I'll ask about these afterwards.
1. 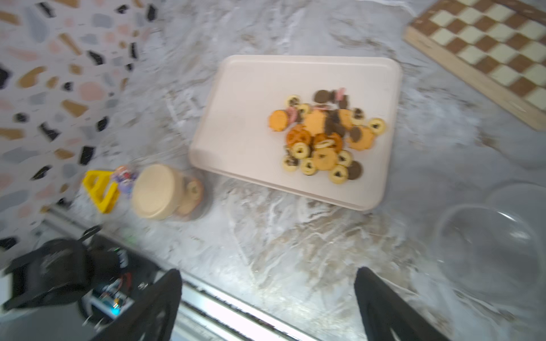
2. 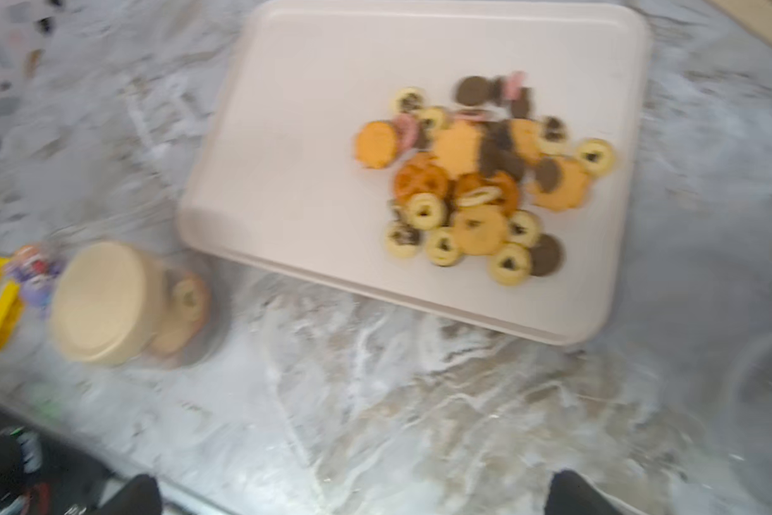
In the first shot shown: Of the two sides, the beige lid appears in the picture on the left.
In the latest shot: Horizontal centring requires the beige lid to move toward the right.
